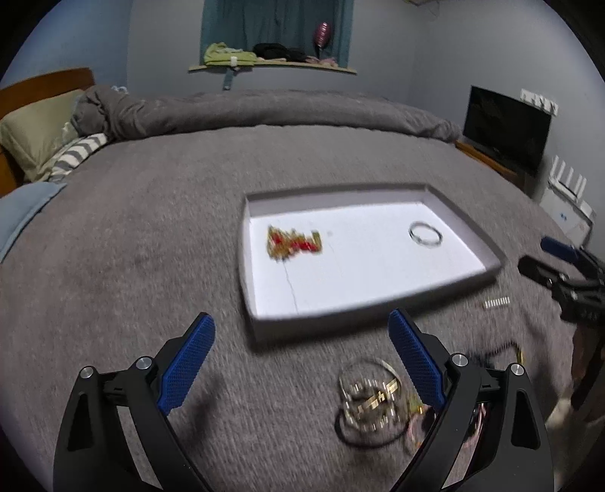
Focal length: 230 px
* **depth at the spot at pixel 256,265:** 23.3 centimeters.
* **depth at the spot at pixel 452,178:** 48.4 centimeters.
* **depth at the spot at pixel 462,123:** 141.7 centimeters.
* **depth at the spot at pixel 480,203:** 39.4 centimeters.
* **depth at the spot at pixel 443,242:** 27.5 centimeters.
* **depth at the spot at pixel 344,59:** 171.4 centimeters.
